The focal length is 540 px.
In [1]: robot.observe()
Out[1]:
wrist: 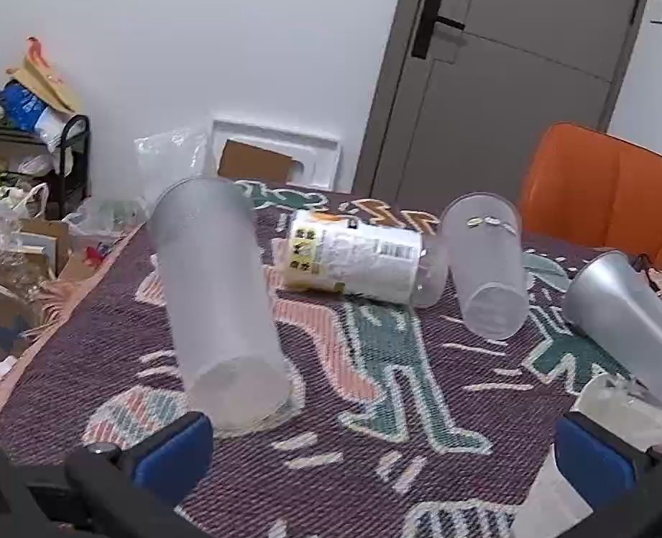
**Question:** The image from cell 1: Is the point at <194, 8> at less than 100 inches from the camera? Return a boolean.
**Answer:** true

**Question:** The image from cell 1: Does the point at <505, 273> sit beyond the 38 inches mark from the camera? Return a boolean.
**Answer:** false

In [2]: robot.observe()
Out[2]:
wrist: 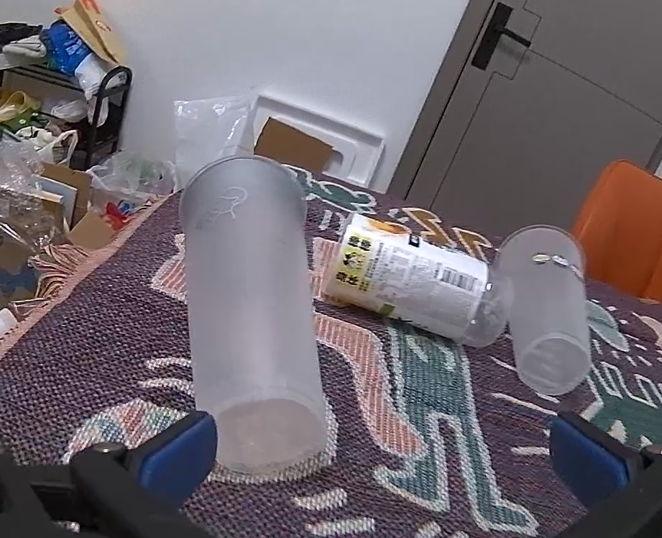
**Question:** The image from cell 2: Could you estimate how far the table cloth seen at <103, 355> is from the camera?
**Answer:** 10.2 inches

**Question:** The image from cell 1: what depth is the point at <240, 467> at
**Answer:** 10.2 inches

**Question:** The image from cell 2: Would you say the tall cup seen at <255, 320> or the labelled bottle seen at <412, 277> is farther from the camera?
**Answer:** the labelled bottle

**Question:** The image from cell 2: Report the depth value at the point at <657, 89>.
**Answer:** 61.1 inches

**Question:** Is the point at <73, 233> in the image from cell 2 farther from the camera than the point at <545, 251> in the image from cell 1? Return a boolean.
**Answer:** true

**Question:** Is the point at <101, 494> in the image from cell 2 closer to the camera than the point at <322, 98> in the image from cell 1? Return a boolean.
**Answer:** true

